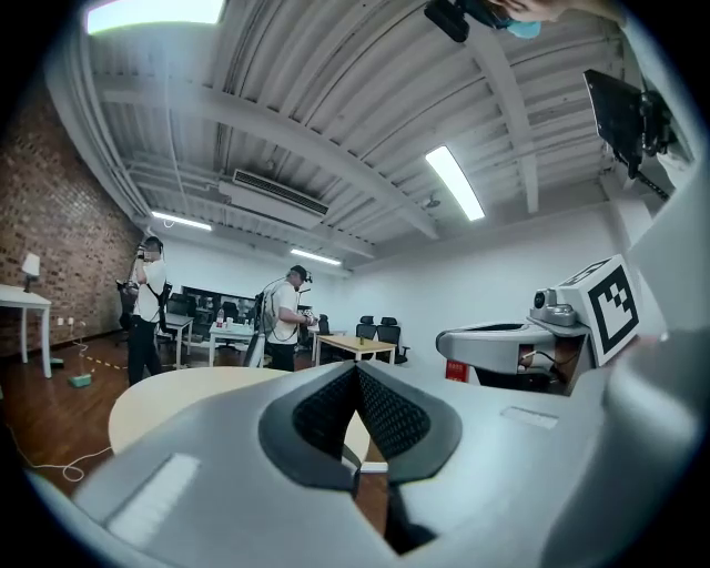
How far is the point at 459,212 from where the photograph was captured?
8.304ft

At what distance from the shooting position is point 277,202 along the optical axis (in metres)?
2.117

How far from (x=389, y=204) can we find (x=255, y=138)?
1874 millimetres

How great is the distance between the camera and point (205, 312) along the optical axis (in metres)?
3.289

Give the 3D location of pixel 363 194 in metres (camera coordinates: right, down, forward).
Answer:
(0.111, -1.339, 2.413)

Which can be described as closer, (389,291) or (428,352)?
(428,352)

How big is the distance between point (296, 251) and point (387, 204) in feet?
7.316

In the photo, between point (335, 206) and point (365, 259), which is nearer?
point (335, 206)

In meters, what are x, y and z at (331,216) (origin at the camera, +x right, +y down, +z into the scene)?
(-0.483, -1.248, 3.099)

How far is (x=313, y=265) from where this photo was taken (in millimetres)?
4626

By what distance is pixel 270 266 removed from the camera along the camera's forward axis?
4.330 meters

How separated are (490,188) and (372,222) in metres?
2.132

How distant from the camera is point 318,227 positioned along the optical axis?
332.3 centimetres

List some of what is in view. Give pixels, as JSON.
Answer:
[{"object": "tabletop", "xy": [189, 388]}]

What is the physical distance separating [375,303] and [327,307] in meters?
1.675

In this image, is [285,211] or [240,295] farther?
[240,295]

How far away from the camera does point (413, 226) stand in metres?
3.229

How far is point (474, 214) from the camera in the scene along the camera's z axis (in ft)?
5.373
